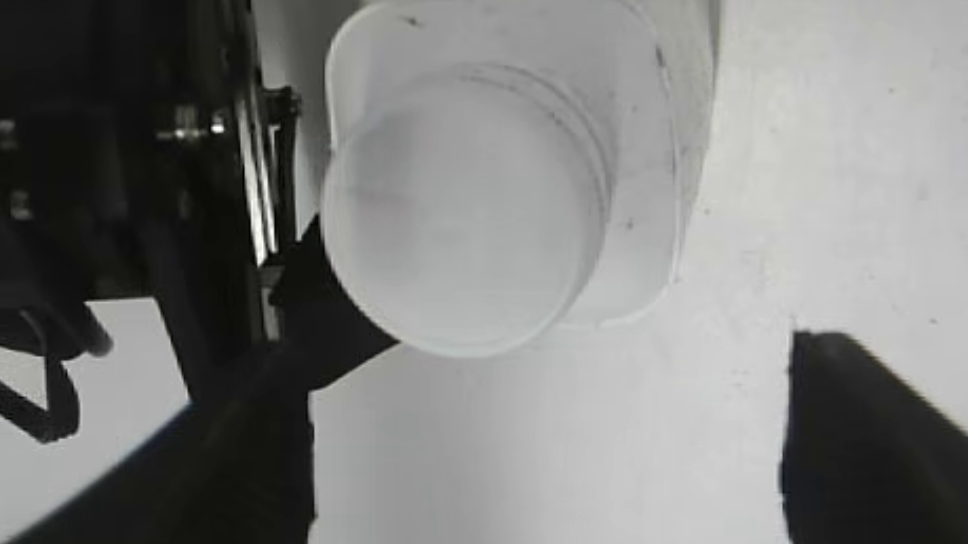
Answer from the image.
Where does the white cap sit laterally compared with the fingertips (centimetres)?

Left 1.0 centimetres

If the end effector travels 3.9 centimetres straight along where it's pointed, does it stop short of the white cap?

No

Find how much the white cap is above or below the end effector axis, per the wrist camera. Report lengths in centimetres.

Up 2.0 centimetres

